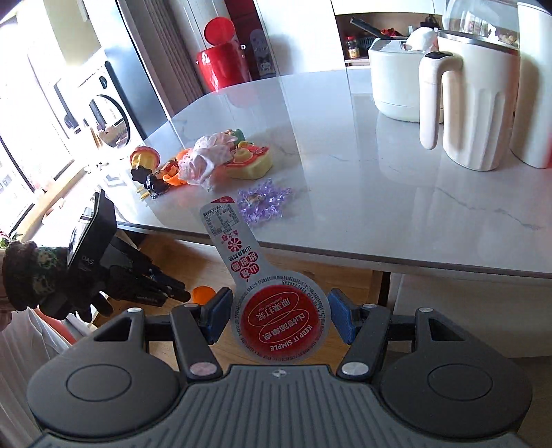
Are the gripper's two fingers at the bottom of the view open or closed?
Open, with a gap between them

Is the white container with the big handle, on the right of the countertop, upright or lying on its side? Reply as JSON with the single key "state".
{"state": "upright"}

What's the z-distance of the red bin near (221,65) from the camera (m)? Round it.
1.02

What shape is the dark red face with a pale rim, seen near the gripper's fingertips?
It is round, like a disc.

